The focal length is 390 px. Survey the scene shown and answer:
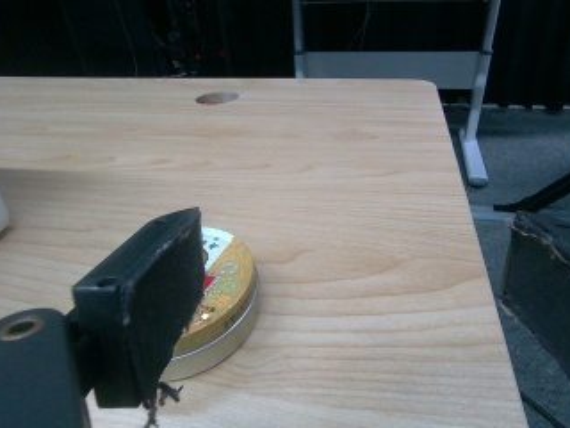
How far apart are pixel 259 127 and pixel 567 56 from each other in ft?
6.886

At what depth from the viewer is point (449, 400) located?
5.34 inches

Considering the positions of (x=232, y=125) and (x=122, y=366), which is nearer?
(x=122, y=366)

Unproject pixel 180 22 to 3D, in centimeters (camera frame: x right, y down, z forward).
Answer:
(-48.5, -89.9, 184.9)

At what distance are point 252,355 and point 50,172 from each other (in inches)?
9.88

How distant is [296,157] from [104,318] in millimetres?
256

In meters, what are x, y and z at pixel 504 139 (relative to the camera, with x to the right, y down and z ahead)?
(1.027, -0.345, 1.725)

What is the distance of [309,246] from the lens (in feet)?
0.708

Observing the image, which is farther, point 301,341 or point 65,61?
point 65,61

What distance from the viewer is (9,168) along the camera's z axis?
33.1cm

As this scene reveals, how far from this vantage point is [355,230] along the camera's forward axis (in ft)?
0.738

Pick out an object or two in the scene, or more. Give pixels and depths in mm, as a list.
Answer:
- tin (228, 286): 162 mm

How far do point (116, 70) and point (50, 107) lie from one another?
5.399 ft

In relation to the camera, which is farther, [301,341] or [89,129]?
[89,129]

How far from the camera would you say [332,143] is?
33.0 cm

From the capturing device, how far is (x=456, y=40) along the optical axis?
162.4cm

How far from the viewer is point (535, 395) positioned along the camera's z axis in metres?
0.765

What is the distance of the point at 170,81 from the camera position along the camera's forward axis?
1.763ft
